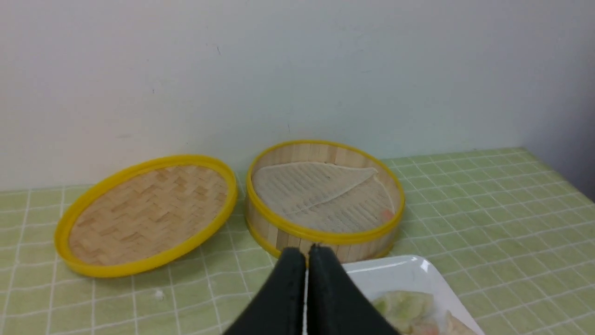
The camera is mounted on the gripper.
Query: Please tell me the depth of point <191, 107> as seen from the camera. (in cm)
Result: Its depth is about 68.9 cm.
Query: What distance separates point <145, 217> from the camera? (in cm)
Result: Roughly 64.0 cm from the viewpoint.
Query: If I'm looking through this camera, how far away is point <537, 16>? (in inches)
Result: Looks like 31.6 in.
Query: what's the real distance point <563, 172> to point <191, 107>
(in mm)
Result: approx 1001 mm
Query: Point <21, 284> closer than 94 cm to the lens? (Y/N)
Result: Y.
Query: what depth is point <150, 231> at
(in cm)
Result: About 60.9 cm.
